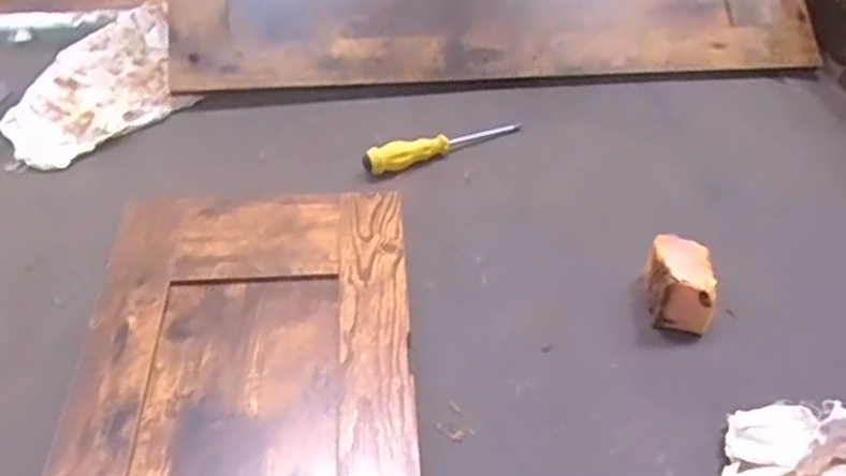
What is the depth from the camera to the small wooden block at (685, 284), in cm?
64.8
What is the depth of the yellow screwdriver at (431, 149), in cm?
81.5
